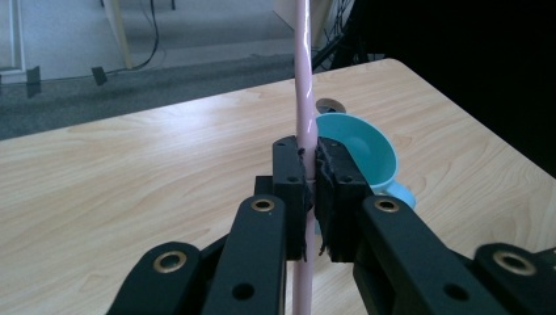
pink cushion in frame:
No.
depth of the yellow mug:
Not found.
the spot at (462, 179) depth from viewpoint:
40 cm.
